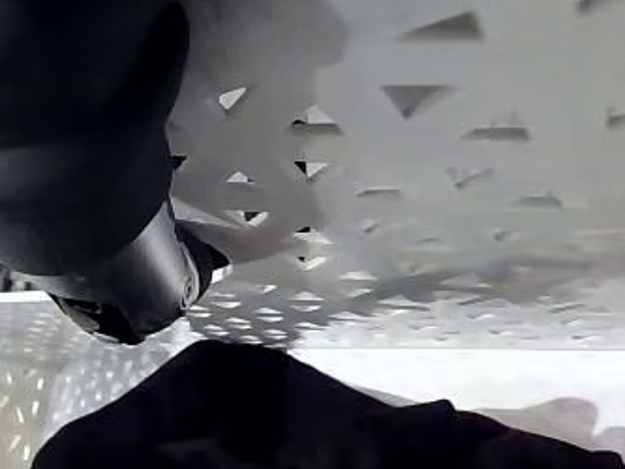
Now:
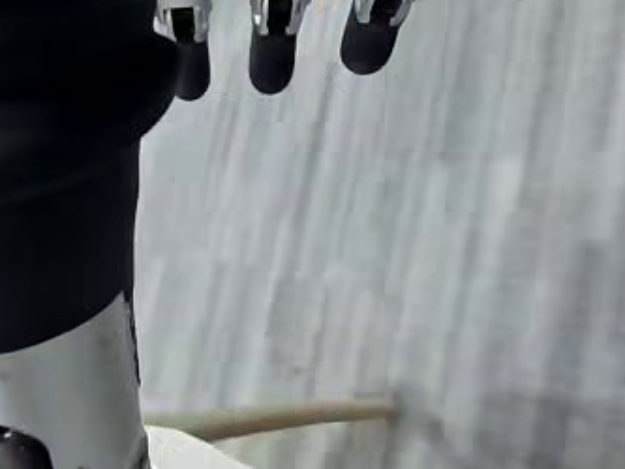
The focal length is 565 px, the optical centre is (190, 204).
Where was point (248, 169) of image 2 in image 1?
hidden
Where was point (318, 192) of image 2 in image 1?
hidden
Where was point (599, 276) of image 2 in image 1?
out of view
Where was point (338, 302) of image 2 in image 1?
hidden
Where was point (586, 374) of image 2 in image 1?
out of view
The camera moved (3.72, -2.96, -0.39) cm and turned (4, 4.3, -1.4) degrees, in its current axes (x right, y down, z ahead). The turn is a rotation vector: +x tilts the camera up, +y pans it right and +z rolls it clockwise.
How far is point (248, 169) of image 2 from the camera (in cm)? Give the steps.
Match in image 1: hidden, so can't triangulate
Depth: about 130.4 cm
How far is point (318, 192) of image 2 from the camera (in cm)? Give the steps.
Match in image 1: hidden, so can't triangulate
Depth: about 107.1 cm
